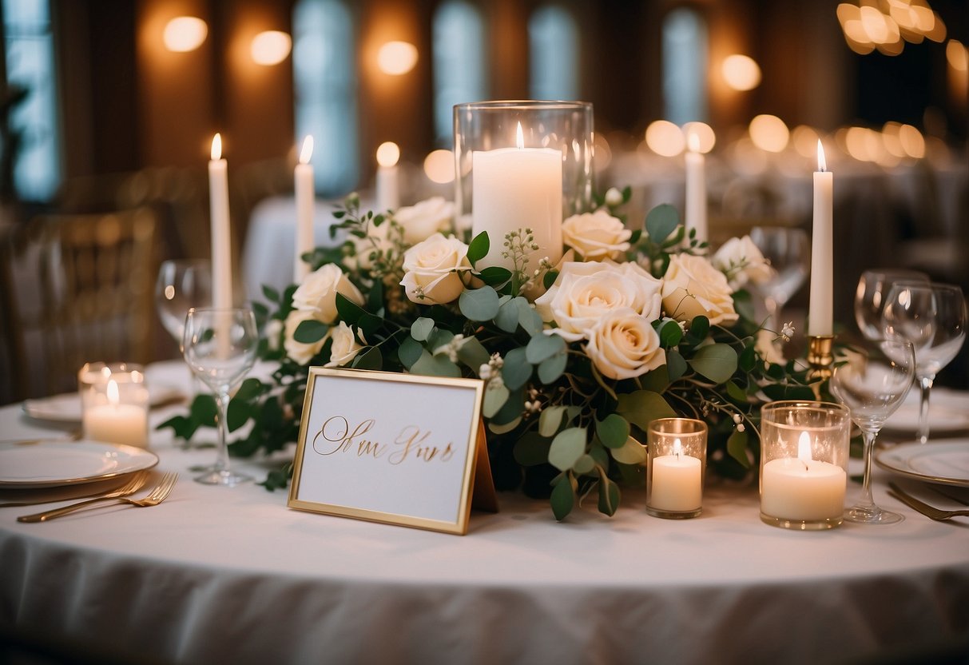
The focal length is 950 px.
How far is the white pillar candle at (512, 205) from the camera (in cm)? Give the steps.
Endpoints: (519, 123), (483, 266)
Real size ≈ 18.1 cm
Apparent size = √((519 − 483)² + (266 − 123)²) = 147 px
Distance = focal length × real size ÷ apparent size = 950 × 18.1 ÷ 147 = 117.0 cm
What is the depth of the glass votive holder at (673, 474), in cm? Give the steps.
Endpoints: (678, 417), (675, 518)
Real size ≈ 11.3 cm
Apparent size = √((678 − 675)² + (518 − 417)²) = 101 px
Distance = focal length × real size ÷ apparent size = 950 × 11.3 ÷ 101 = 106.3 cm
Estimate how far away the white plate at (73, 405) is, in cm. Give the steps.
Endpoints: (25, 413), (183, 394)
Real size ≈ 27.5 cm
Apparent size = √((183 − 25)² + (413 − 394)²) = 159 px
Distance = focal length × real size ÷ apparent size = 950 × 27.5 ÷ 159 = 164.3 cm
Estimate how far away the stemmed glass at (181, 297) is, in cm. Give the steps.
Endpoints: (179, 259), (179, 345)
Real size ≈ 15.3 cm
Apparent size = 345 − 259 = 86 px
Distance = focal length × real size ÷ apparent size = 950 × 15.3 ÷ 86 = 169.0 cm
